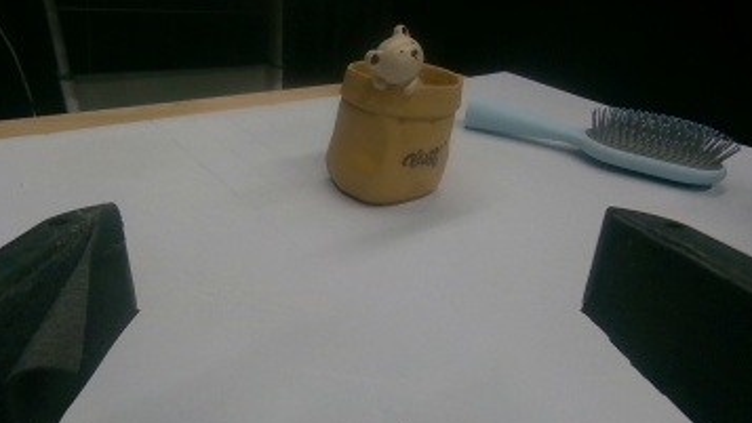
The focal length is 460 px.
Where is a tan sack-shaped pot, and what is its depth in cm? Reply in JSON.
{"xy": [388, 150], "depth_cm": 28.1}
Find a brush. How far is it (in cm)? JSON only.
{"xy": [660, 146], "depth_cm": 39.2}
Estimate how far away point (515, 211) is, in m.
0.316
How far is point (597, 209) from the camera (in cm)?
33.3
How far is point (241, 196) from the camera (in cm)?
29.8
